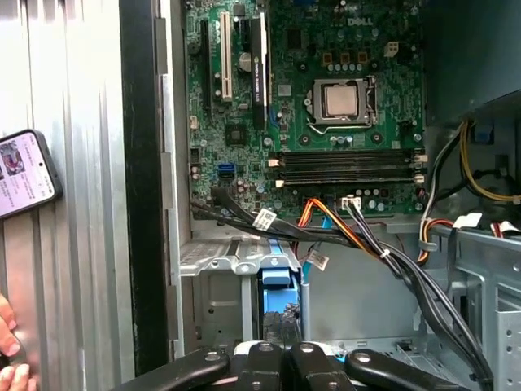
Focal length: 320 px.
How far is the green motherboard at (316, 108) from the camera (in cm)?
33.5
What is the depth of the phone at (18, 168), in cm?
33.3
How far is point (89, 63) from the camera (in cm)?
34.4
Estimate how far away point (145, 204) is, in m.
0.176
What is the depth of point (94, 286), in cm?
35.1
